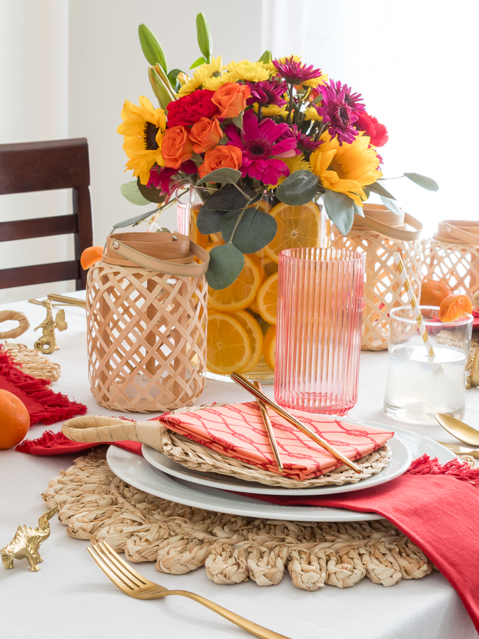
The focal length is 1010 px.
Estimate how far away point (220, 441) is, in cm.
80.9
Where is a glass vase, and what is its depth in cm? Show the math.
Pixel: (251, 289)
Endpoints: (228, 379), (268, 193)
Size in the image = √((268 − 228)² + (379 − 193)²) = 190 px
Physical size ≈ 21.6 cm
Distance = focal length × physical size ÷ size in the image = 1010 × 21.6 ÷ 190 = 114.8 cm
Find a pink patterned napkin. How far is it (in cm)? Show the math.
Pixel: (290, 440)
Endpoints: (161, 419), (383, 444)
Size in the image = √((383 − 161)² + (444 − 419)²) = 223 px
Physical size ≈ 18.5 cm
Distance = focal length × physical size ÷ size in the image = 1010 × 18.5 ÷ 223 = 83.8 cm
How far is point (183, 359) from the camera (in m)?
1.036
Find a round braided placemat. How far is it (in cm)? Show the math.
Pixel: (228, 536)
Endpoints: (46, 501), (426, 575)
Size in the image = √((426 − 46)² + (575 − 501)²) = 387 px
Physical size ≈ 29.5 cm
Distance = focal length × physical size ÷ size in the image = 1010 × 29.5 ÷ 387 = 77.0 cm
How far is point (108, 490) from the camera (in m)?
0.843
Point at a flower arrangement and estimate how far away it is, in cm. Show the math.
Pixel: (251, 146)
Endpoints: (121, 126), (435, 182)
Size in the image = √((435 − 121)² + (182 − 126)²) = 319 px
Physical size ≈ 34.4 cm
Distance = focal length × physical size ÷ size in the image = 1010 × 34.4 ÷ 319 = 108.9 cm
